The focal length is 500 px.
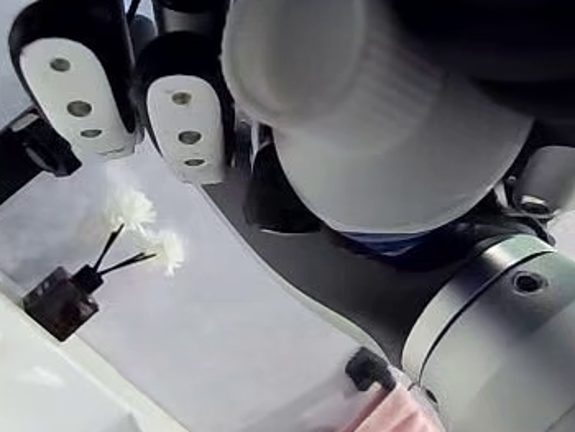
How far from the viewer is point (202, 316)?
0.559 meters

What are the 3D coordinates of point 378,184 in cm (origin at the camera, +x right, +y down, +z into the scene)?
(1.5, -0.5, 8.3)

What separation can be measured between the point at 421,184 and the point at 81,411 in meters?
0.395

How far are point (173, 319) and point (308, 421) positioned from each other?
0.254 metres

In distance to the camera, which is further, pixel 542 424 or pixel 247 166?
pixel 247 166

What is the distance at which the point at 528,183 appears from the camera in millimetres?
131

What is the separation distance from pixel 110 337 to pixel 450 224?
47.1 cm

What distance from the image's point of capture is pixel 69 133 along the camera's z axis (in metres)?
0.114

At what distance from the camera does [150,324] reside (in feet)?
1.742

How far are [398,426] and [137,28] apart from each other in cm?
71.6

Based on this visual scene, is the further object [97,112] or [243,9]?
[97,112]

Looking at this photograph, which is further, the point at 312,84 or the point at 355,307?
the point at 355,307

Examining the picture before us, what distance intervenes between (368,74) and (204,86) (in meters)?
0.041

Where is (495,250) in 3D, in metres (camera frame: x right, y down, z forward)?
(0.044, 0.007, 0.103)

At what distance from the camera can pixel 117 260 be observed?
46.6cm

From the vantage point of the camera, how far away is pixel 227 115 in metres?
0.102

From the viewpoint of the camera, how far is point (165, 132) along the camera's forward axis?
0.105m

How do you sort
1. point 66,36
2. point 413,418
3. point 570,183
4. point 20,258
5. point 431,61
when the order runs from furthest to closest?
1. point 413,418
2. point 20,258
3. point 570,183
4. point 66,36
5. point 431,61

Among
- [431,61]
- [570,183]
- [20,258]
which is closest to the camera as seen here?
[431,61]

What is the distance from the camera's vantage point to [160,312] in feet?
1.753

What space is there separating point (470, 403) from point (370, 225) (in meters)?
0.041

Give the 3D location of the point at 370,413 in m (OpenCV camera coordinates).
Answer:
(0.115, 0.275, 0.697)

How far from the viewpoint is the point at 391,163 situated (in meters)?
0.078
